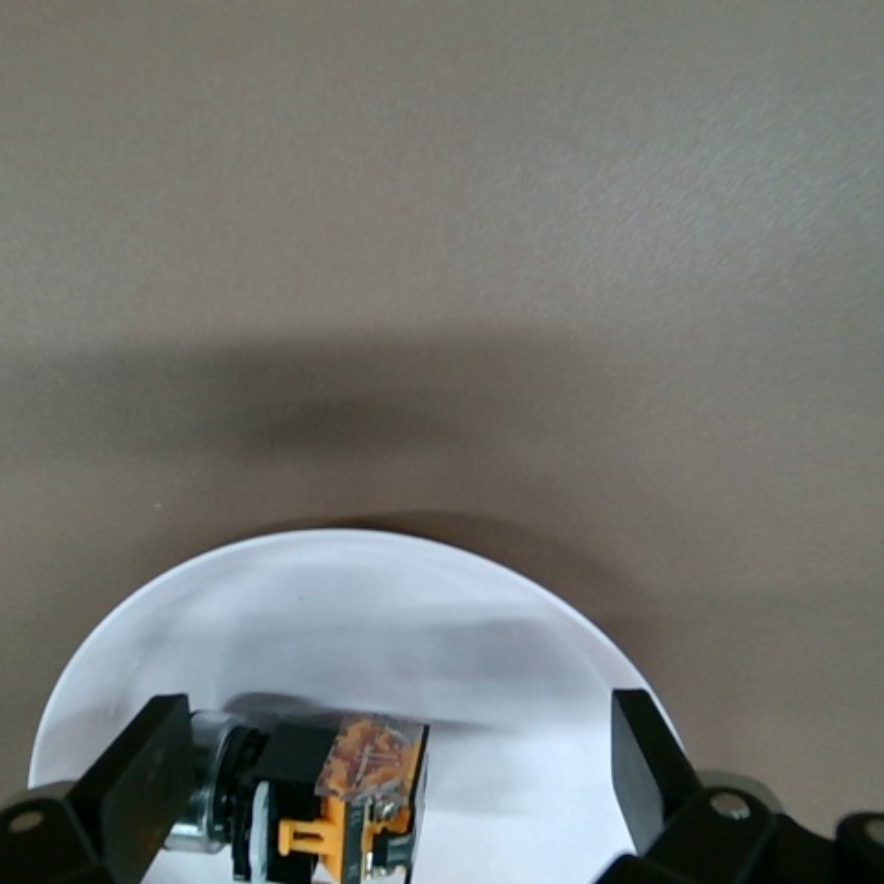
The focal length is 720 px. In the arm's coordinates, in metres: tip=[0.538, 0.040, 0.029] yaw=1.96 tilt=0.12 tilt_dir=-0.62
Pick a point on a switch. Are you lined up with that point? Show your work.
Switch: pixel (337, 803)
Spot straight below the gripper: (417, 646)
Offset right in the image ≈ -0.017 m
Offset up in the image ≈ -0.030 m
Image right, in the arm's axes = (cos(yaw), sin(yaw)) = (cos(1.96), sin(1.96)) = (-0.379, 0.925)
Image up, in the arm's axes = (-sin(yaw), cos(yaw)) = (-0.925, -0.379)
Move = offset right * image right + offset up * image up = -0.017 * (-0.379, 0.925) + (-0.030) * (-0.925, -0.379) = (0.034, -0.004) m
Goal = tip + move = (0.538, 0.040) + (0.034, -0.004) = (0.572, 0.036) m
Distance to move = sqrt(0.034^2 + (-0.004)^2) = 0.034 m
Lined up (within 0.02 m)? 0.034 >= 0.02, so no
